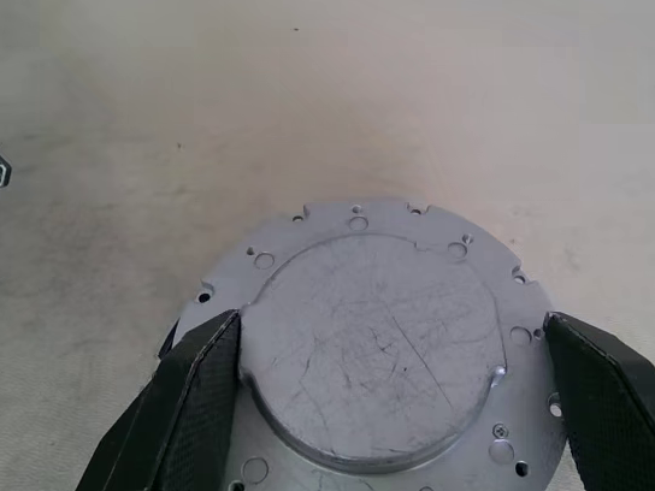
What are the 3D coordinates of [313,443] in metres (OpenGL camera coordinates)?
(-0.002, -0.034, -0.081)

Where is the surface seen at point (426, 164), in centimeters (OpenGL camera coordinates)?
(3.5, 2.9, -16.8)

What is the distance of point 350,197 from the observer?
6.22 inches

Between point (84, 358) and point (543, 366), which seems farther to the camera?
point (84, 358)

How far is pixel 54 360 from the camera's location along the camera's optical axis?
129 mm

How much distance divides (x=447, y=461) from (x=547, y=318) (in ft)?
0.122

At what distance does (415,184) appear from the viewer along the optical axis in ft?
0.531

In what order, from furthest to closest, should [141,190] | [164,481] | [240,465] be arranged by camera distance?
[141,190] → [240,465] → [164,481]

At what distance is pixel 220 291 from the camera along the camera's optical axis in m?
0.108

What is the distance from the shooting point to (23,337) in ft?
0.439

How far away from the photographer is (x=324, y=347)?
0.306 feet

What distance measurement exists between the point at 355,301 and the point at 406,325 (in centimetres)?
1.2

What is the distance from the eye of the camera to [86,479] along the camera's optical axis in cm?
6.1

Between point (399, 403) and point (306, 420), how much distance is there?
17mm

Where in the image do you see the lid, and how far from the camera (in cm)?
(378,354), 9.1 cm

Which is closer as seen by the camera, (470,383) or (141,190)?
(470,383)

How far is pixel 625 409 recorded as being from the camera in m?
0.067

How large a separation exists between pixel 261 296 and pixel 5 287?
0.093m
